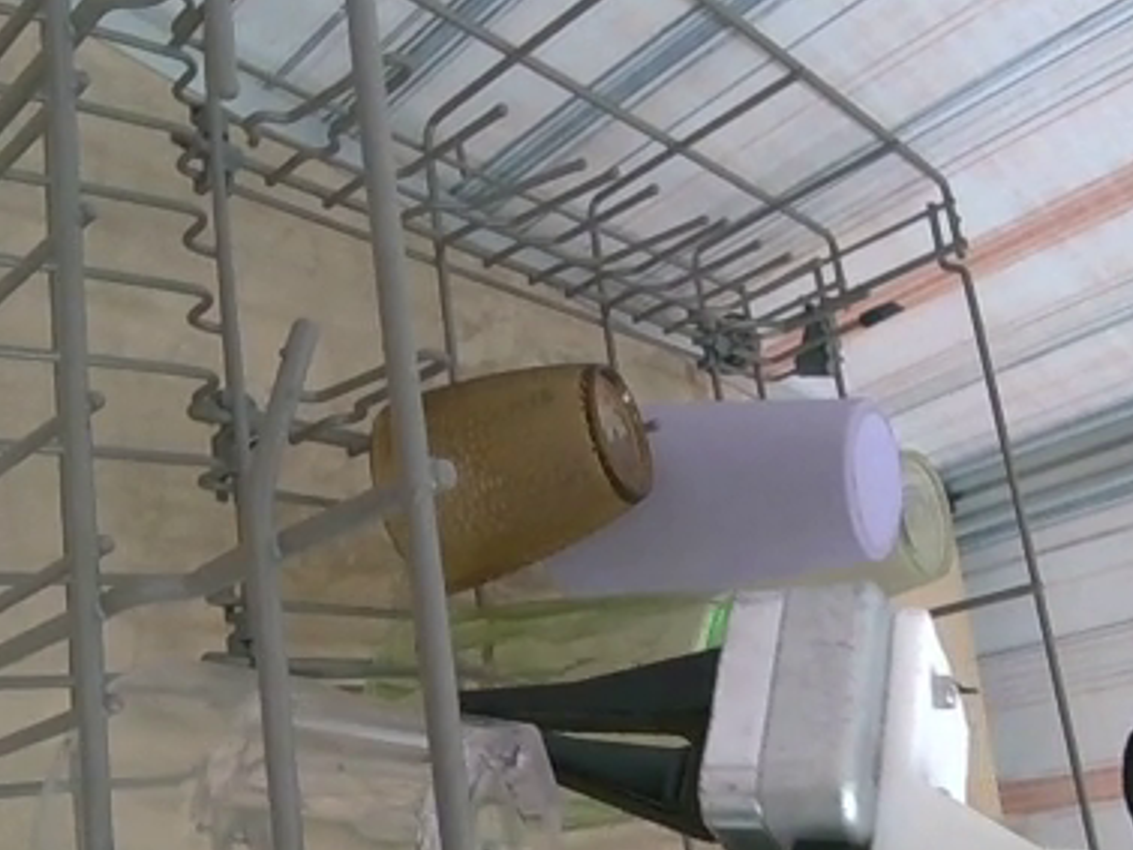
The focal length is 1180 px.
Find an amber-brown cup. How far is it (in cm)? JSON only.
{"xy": [506, 476], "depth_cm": 38.6}
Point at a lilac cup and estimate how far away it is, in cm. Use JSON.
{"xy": [761, 491], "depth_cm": 42.5}
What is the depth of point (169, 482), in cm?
41.1
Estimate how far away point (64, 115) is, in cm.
22.8
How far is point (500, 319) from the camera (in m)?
0.577
